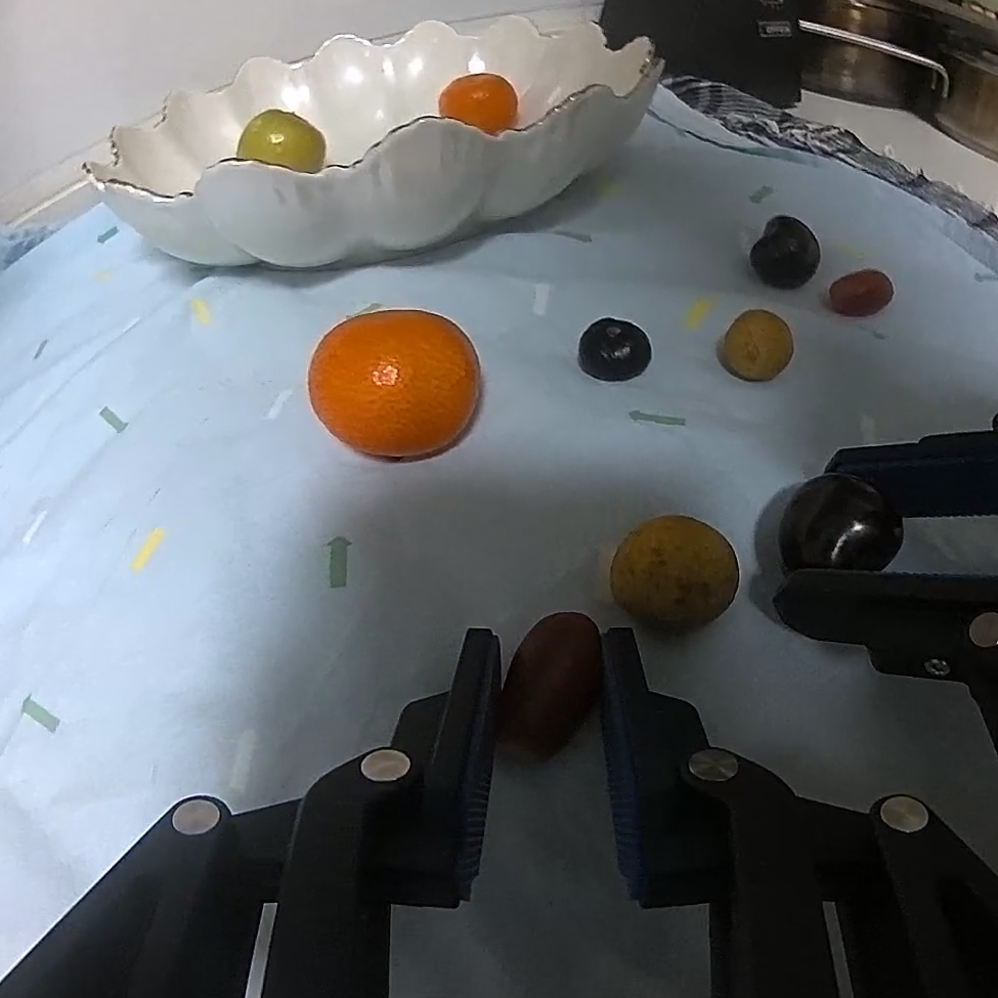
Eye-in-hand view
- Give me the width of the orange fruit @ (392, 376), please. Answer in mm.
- around 45 millimetres
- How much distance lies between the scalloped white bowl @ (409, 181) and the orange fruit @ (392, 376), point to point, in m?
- around 0.080 metres
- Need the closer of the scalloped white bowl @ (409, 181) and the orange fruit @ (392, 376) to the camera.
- the orange fruit
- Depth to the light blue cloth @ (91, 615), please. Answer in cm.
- around 13.7 centimetres
